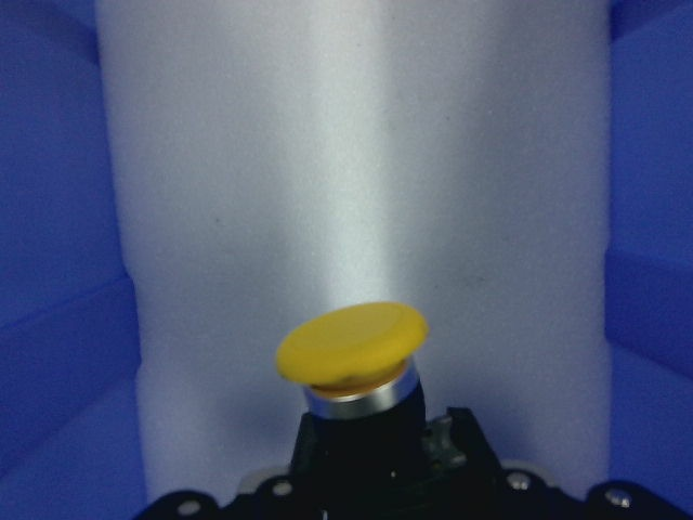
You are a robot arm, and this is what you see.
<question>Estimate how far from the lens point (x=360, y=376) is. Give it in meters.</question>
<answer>around 0.131 m</answer>
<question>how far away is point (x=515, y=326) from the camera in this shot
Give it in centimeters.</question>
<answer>around 18.5 cm</answer>
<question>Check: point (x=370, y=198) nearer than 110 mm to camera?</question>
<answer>no</answer>
